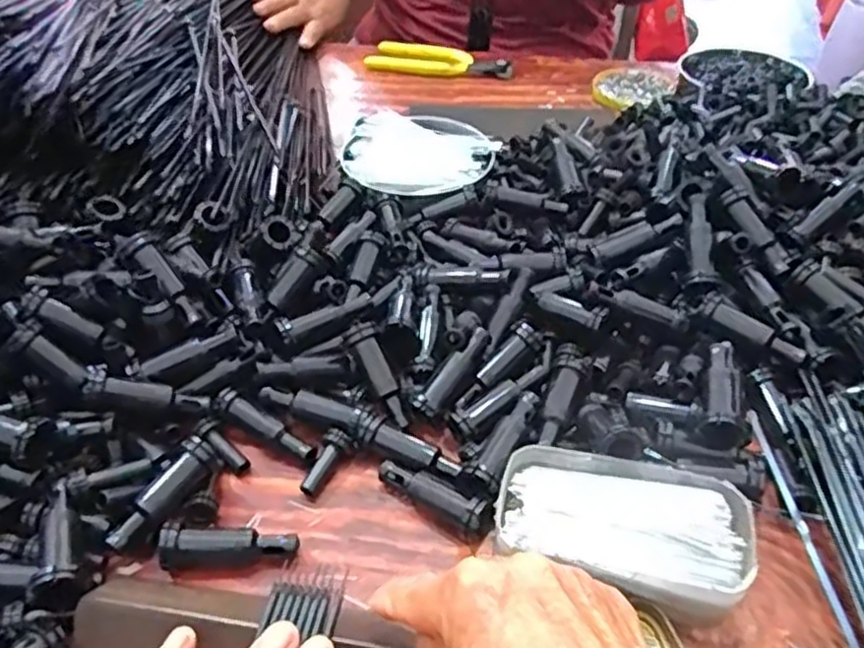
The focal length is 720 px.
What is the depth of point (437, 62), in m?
0.811
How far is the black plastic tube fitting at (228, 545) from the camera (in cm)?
36.5
